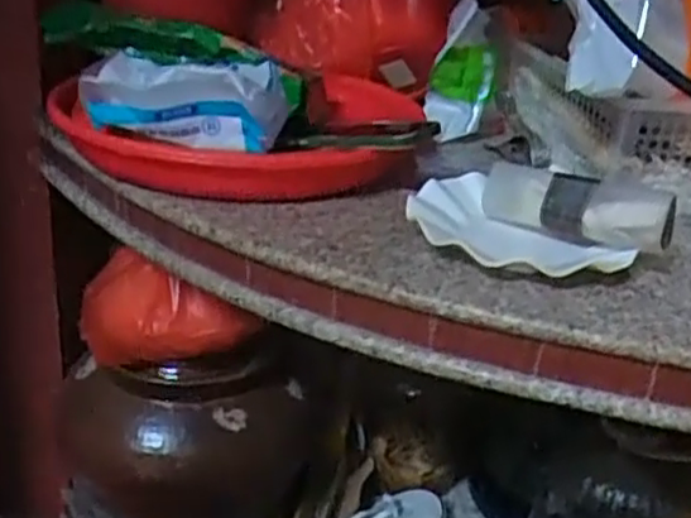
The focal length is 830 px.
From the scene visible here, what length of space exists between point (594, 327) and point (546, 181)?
0.150 metres

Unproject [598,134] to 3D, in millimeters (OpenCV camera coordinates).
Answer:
(221, -109, 728)

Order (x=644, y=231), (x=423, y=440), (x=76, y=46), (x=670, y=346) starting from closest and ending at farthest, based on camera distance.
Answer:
(x=670, y=346), (x=644, y=231), (x=76, y=46), (x=423, y=440)

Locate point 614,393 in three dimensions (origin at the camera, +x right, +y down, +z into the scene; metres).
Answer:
(0.183, 0.092, 0.565)

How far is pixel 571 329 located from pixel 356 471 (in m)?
0.605

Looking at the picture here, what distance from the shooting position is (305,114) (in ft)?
2.791

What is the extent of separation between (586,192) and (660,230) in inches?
2.46

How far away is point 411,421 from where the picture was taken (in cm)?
110.9

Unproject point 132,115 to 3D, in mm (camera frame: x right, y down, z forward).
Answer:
(-169, -113, 661)

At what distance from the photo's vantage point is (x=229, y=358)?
88.2 centimetres

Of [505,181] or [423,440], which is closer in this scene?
[505,181]

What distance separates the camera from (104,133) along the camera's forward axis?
2.209ft

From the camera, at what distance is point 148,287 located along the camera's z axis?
83.7cm

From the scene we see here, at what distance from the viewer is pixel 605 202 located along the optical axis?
632 millimetres

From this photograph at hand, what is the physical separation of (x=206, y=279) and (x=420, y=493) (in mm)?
549

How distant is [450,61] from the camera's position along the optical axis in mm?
876

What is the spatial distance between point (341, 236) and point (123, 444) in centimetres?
38.4

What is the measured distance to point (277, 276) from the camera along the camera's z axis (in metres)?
0.631

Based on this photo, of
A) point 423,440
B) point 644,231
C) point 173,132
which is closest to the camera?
point 644,231

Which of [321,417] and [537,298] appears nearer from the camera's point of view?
[537,298]

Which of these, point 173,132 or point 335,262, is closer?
point 335,262

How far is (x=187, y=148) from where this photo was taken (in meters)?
0.668
